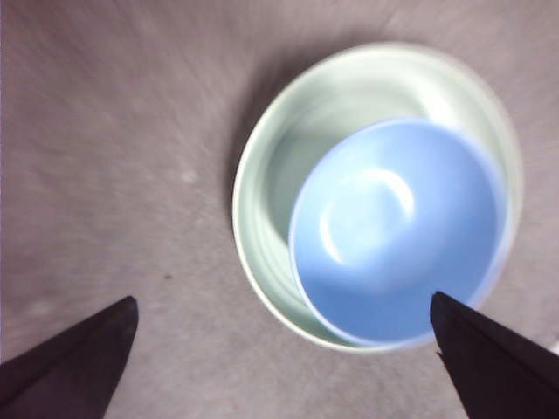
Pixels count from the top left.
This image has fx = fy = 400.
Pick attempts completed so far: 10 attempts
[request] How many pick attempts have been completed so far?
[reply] 10 attempts
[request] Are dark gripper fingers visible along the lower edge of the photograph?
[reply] Yes, they are.
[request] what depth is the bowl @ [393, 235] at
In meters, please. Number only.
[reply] 0.283
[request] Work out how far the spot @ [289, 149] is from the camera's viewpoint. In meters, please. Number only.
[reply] 0.266
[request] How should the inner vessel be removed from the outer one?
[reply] Grasp the inner vessel gently by its rim and lift it upwards without tipping the outer one.
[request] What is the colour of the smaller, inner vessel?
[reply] Blue
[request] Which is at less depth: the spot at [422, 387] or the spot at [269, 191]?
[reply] spot at [269, 191]
